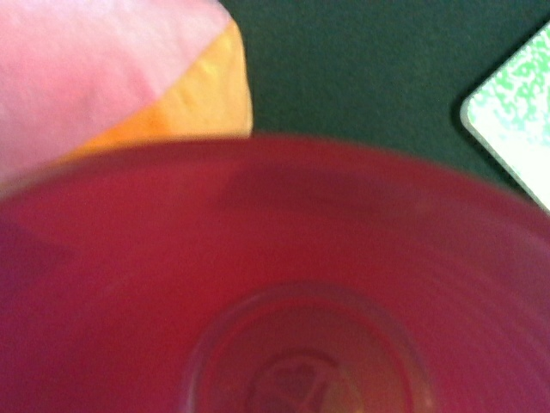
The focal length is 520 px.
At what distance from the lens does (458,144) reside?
9.71 inches

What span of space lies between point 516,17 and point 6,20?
0.704 ft

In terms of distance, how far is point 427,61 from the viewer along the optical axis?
24.7 centimetres

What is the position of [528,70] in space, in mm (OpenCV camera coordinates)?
(114, -61, 237)

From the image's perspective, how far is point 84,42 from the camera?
14.8 centimetres

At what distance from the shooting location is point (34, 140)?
155 mm

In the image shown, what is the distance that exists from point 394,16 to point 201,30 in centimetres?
11.5

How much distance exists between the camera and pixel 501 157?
0.240 metres

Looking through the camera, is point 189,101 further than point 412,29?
No

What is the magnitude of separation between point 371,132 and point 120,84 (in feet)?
0.433

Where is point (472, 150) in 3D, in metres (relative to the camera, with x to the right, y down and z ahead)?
(0.092, -0.027, 0.247)

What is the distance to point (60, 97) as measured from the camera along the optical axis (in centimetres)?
15.0

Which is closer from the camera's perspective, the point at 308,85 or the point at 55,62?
the point at 55,62

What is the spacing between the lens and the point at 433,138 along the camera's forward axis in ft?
0.810

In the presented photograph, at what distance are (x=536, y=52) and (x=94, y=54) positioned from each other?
0.192m

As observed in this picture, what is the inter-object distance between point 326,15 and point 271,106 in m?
0.049

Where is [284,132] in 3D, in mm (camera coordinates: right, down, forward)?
(4, -36, 249)

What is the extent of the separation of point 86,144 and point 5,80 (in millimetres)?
27

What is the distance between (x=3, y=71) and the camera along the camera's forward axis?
0.484 ft

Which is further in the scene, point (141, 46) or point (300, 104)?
point (300, 104)

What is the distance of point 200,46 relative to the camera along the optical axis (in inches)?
6.64
